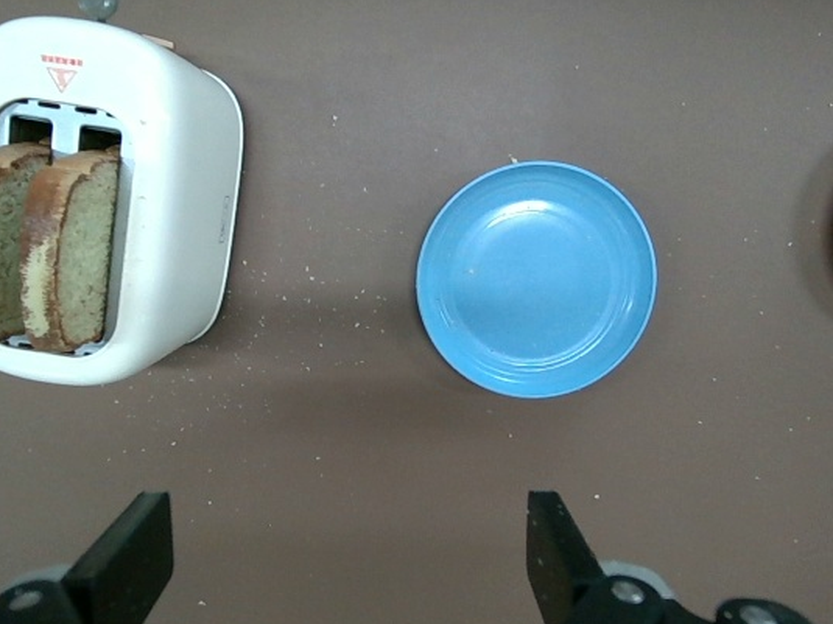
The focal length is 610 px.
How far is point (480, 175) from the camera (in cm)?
51.4
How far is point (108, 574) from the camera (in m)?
0.116
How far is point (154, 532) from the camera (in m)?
0.140
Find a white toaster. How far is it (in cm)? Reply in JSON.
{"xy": [81, 83], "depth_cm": 34.6}
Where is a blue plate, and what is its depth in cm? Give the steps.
Location: (537, 269)
Opposite edges: (418, 280), (656, 280)
Span in pixels = 656 − 418 = 238 px
Physical span ≈ 19.8 cm
Depth = focal length × physical span ÷ span in pixels = 610 × 19.8 ÷ 238 = 50.7 cm
